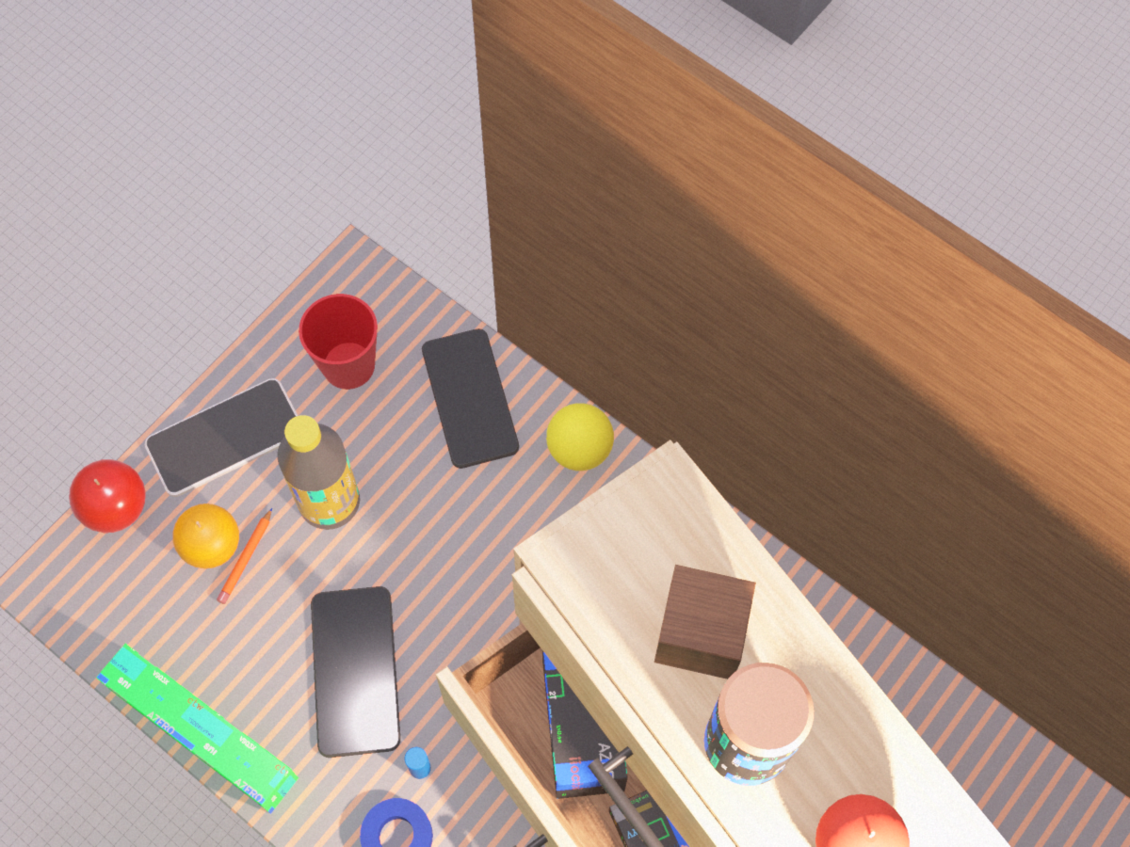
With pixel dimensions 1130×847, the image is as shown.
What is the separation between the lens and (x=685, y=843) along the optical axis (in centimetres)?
138.4

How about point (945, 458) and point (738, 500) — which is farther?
point (738, 500)

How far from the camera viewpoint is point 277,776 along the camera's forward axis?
1.396m

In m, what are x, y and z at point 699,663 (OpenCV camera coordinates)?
(0.102, 0.182, 1.189)

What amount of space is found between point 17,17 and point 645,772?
191.6 cm

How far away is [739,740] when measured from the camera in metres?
1.073

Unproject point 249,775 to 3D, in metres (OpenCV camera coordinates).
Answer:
(-0.281, 0.313, 1.397)

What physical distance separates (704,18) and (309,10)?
658 mm

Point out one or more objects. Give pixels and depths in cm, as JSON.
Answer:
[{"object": "can", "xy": [758, 724], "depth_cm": 107.7}, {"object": "pen", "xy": [244, 558], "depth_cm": 151.5}]

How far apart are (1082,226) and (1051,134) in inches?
6.79

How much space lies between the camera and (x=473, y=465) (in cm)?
156.1

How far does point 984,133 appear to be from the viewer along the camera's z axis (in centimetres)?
252.7

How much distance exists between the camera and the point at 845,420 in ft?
5.812

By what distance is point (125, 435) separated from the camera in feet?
7.596

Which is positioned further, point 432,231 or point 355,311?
point 432,231

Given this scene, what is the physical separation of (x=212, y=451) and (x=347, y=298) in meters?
0.203

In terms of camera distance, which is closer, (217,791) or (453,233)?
(217,791)

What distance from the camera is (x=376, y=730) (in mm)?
1453
